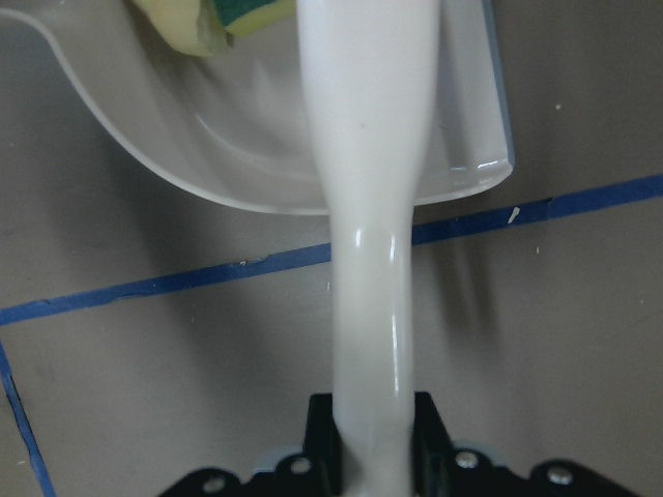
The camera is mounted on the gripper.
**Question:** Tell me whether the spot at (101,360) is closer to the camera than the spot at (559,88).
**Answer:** no

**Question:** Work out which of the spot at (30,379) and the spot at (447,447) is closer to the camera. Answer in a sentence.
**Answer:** Checking the spot at (30,379) against the spot at (447,447), the one with less depth is the spot at (447,447).

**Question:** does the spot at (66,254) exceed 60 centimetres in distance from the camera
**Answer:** no

